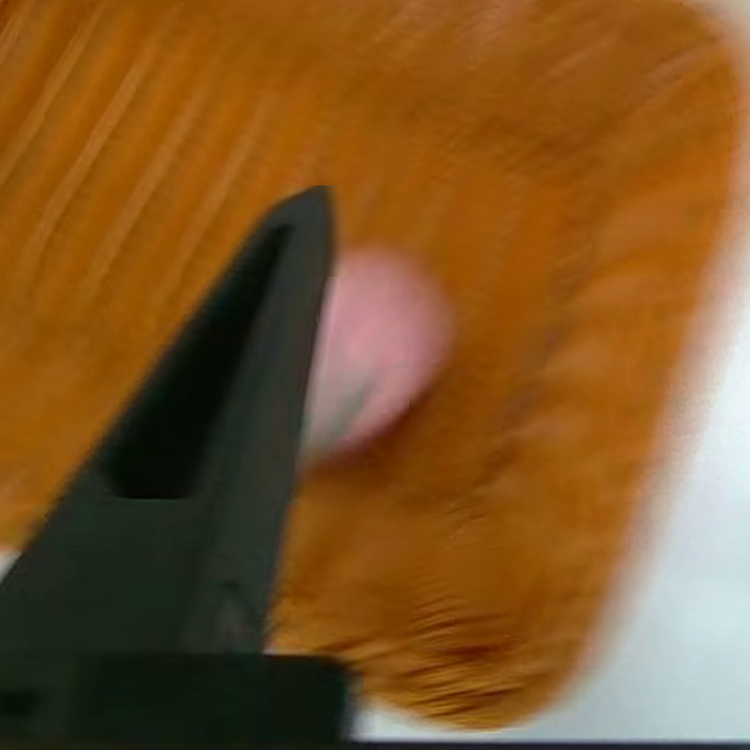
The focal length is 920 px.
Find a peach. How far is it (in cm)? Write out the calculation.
Location: (374, 344)
Edge pixels: (364, 445), (400, 260)
Span in pixels = √((400 - 364)² + (445 - 260)²) = 188 px
True span ≈ 6.8 cm
Distance from the camera = focal length × true span / span in pixels = 920 × 6.8 / 188 = 33.3 cm
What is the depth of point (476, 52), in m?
0.323
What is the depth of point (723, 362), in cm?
33.9
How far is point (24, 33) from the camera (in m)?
0.374
